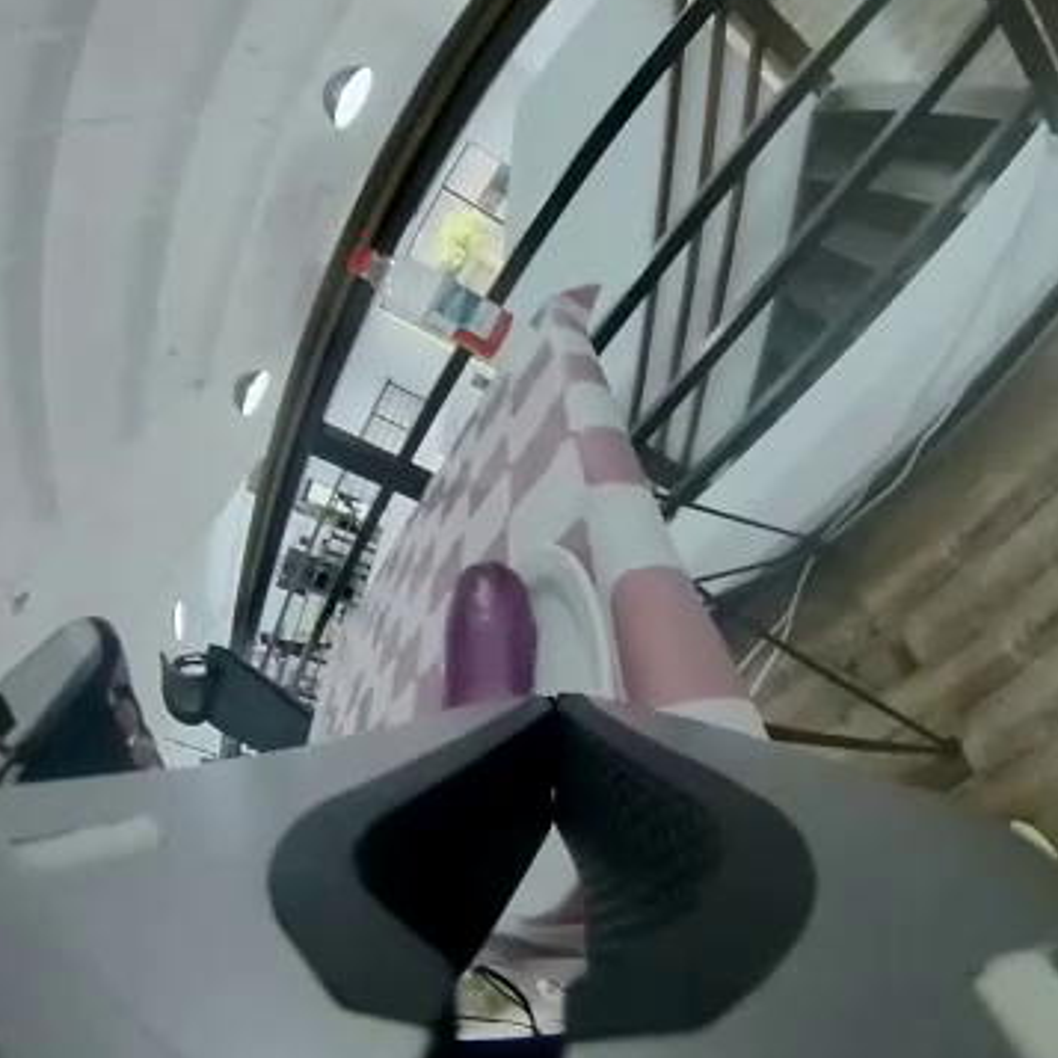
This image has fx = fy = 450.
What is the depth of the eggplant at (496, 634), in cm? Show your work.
Physical size ≈ 4.7 cm
Opposite edges: (446, 634), (534, 634)
Size in pixels = 534 - 446 = 88 px
Distance from the camera = focal length × physical size / size in pixels = 450 × 4.7 / 88 = 24.0 cm
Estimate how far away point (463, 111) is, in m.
0.496
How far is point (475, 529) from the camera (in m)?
0.450
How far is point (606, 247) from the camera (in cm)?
197.5
